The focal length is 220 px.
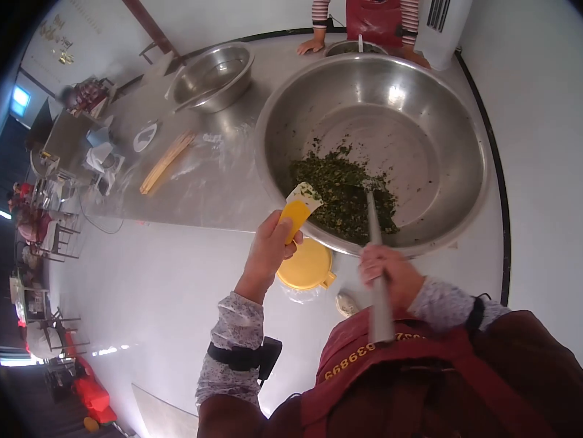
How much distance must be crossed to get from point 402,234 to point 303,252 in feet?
1.461

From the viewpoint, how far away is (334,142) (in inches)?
27.80

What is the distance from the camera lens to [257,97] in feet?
2.874

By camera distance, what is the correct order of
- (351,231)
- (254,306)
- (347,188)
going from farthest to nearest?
(347,188)
(351,231)
(254,306)

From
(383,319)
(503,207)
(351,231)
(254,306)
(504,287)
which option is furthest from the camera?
(503,207)

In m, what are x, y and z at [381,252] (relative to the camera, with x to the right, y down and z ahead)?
(0.137, 0.051, 0.320)

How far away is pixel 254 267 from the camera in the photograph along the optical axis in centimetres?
28.9

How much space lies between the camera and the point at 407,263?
0.287 m

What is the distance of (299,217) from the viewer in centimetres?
35.7

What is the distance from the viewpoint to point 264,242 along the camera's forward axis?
29.7 cm

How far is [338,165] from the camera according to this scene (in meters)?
0.671

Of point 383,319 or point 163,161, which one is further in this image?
point 163,161

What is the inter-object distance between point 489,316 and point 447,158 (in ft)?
1.685

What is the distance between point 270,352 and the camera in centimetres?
29.0

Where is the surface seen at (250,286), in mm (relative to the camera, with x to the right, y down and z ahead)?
(-57, 90, 288)

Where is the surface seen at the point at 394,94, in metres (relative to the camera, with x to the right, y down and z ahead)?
(0.350, -0.446, 0.638)

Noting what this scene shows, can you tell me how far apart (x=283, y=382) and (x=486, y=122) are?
2.143m

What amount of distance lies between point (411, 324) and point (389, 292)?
0.533 feet

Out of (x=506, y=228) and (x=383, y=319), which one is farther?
(x=506, y=228)

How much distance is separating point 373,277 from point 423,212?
0.403 m

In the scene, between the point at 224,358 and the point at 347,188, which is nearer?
the point at 224,358

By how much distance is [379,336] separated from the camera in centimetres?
21.7

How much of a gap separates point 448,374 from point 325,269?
750mm
